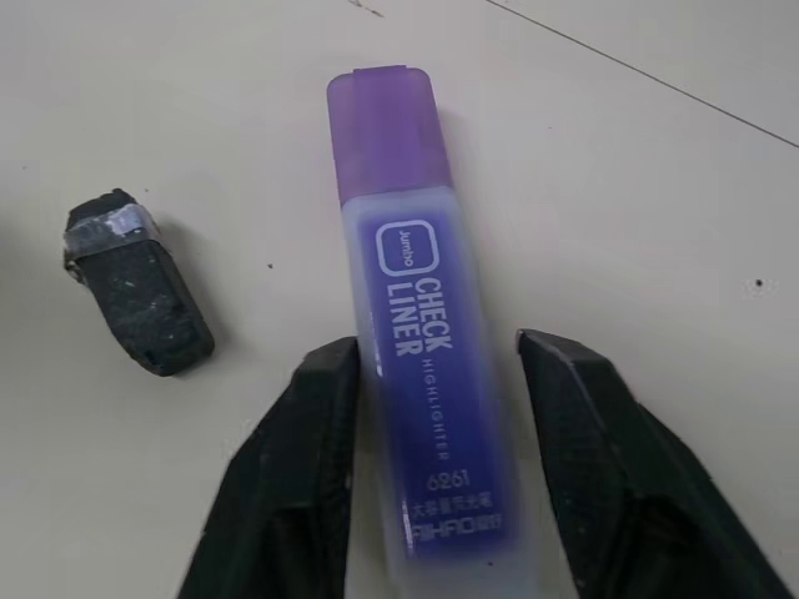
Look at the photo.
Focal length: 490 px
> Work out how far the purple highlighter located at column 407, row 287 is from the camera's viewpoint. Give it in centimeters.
9.7 centimeters
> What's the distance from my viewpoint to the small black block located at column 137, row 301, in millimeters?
99 millimeters
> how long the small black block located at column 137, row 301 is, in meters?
0.042 meters
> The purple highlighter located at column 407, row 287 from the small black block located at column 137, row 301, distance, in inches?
2.2 inches
